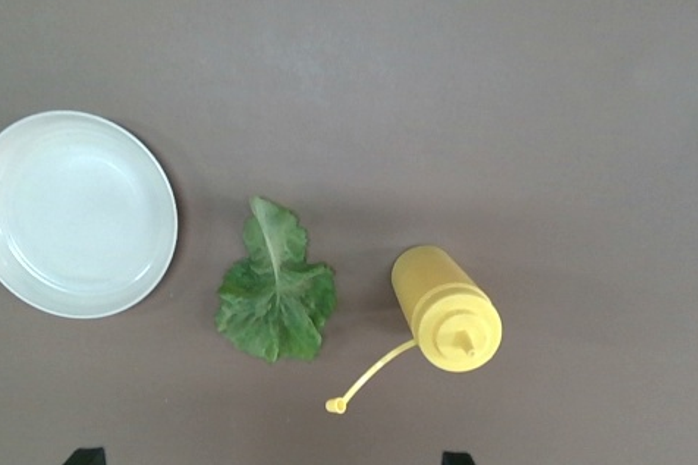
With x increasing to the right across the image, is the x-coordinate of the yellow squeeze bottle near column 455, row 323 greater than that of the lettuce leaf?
Yes
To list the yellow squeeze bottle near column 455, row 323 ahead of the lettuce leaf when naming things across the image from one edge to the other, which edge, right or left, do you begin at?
Right
